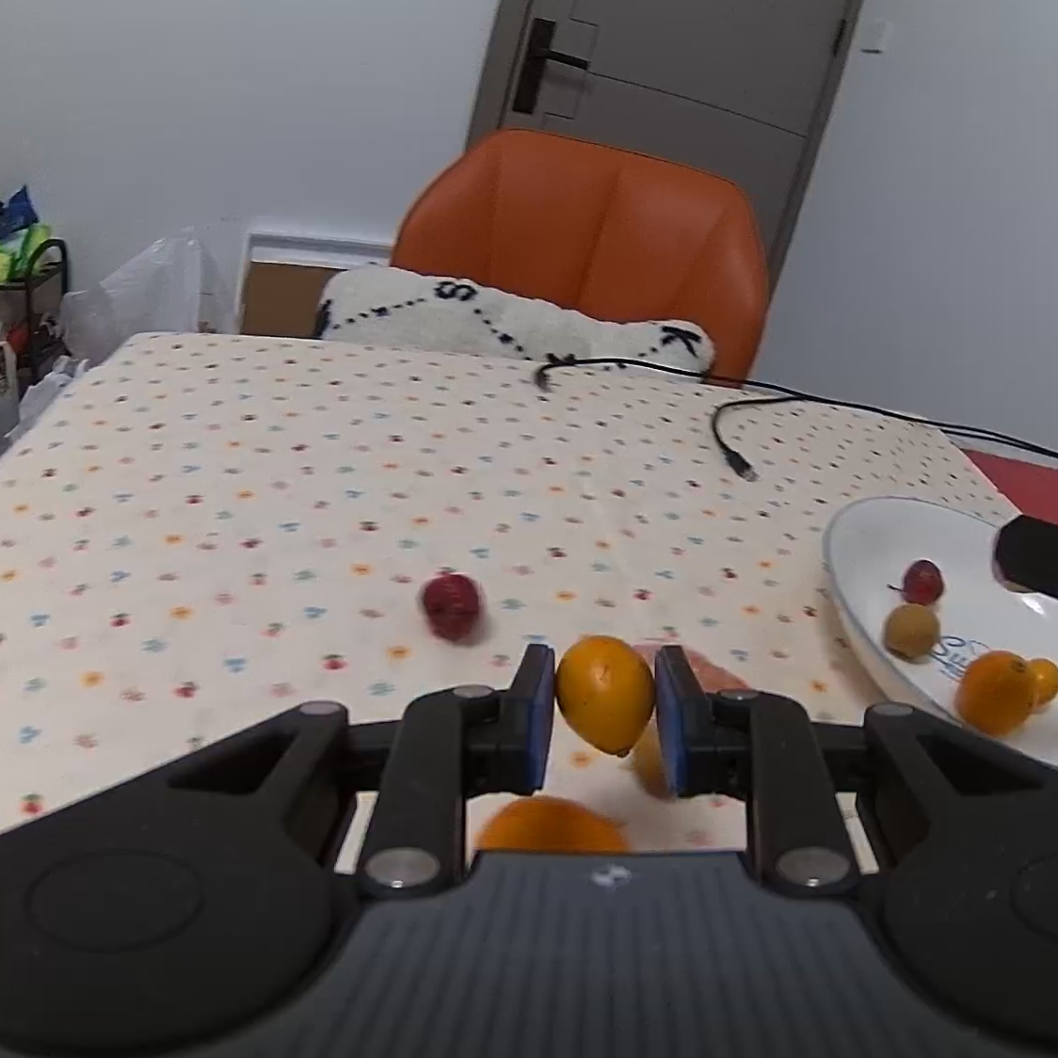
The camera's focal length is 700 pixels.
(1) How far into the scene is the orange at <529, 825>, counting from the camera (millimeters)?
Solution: 162 mm from the camera.
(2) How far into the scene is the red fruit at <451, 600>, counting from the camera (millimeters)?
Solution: 253 mm from the camera.
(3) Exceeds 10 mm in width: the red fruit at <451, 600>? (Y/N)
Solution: Y
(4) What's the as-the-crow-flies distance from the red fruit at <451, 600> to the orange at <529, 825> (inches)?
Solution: roughly 4.3 in
